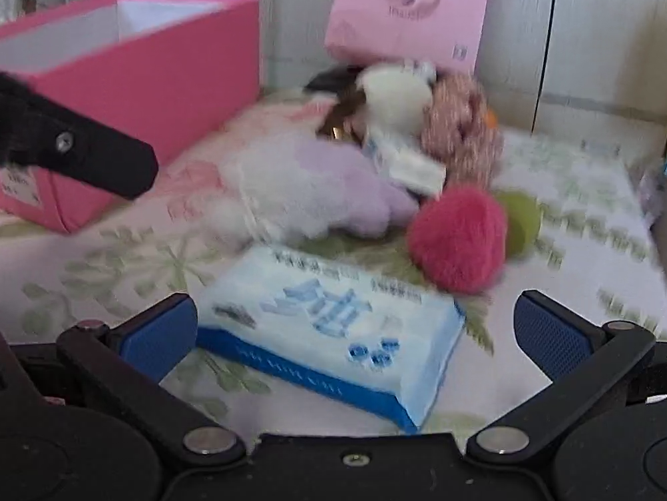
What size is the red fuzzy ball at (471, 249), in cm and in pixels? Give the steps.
Real span ≈ 5.4 cm
Endpoints: (426, 204), (496, 274)
Apparent span = √((496 − 426)² + (274 − 204)²) = 99 px
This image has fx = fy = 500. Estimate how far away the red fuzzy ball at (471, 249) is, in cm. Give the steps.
Depth = focal length × real span / apparent span = 500 × 5.4 / 99 = 27.3 cm
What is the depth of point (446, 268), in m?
0.258
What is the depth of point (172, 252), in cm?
28.2
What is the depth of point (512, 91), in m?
1.092
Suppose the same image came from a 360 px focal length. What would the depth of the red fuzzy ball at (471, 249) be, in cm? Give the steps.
Depth = focal length × real span / apparent span = 360 × 5.4 / 99 = 19.6 cm
